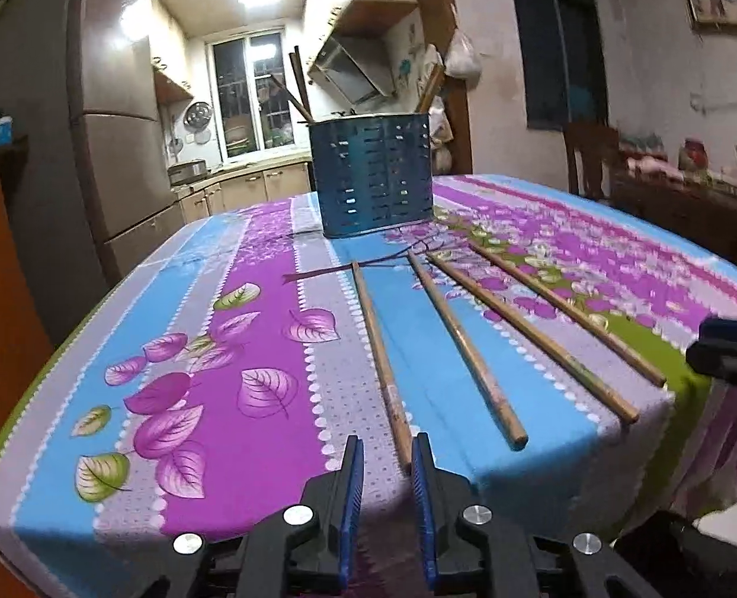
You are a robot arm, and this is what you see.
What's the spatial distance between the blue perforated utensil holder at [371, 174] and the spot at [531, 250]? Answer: Approximately 20.0 centimetres.
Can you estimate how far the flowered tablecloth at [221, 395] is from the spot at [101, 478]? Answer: About 8.6 centimetres, straight-line.
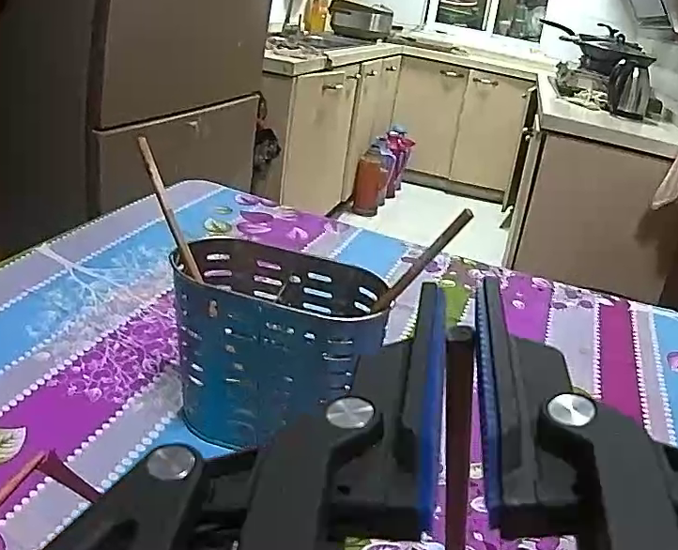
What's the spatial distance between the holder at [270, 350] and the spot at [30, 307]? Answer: Approximately 32.3 centimetres.
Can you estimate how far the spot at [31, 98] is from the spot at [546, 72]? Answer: About 264.8 centimetres, straight-line.
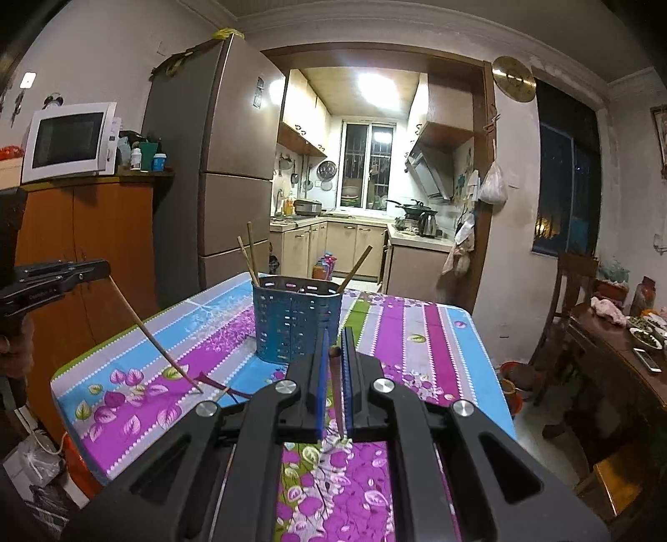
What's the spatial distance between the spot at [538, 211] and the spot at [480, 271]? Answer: Approximately 62.2 centimetres.
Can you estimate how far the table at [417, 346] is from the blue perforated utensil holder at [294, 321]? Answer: About 28.5 centimetres, straight-line.
